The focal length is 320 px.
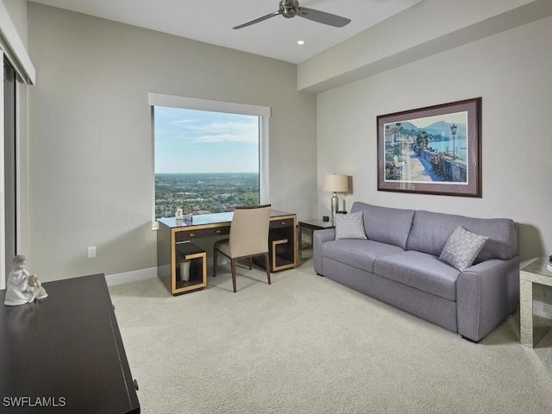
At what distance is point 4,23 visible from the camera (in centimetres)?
200

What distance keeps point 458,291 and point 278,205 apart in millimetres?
2819

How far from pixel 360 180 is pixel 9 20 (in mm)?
3799

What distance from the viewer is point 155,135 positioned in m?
3.85

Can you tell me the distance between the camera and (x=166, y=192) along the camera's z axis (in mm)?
3963

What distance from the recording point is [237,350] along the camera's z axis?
7.44 feet

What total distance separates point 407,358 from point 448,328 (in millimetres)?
567

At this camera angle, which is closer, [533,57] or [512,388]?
[512,388]

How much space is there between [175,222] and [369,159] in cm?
257

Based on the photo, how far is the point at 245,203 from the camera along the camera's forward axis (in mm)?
4602

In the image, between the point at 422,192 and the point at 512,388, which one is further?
the point at 422,192

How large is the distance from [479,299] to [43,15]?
4.50m

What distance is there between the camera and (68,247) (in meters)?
3.34

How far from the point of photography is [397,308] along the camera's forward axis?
292 cm

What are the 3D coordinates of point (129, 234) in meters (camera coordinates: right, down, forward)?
(-1.66, 0.31, 3.67)

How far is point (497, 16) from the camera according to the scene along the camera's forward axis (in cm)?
256

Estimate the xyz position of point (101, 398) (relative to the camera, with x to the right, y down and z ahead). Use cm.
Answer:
(-45, 50, 84)

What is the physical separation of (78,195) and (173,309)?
5.21ft

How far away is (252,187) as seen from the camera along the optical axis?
4.68 meters

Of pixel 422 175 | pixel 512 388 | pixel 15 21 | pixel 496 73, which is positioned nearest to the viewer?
pixel 512 388

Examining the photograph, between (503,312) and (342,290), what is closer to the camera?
(503,312)

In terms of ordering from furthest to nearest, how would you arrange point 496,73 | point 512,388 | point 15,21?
point 496,73 > point 15,21 > point 512,388

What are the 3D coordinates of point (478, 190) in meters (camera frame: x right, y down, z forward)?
(1.96, -0.16, 3.13)
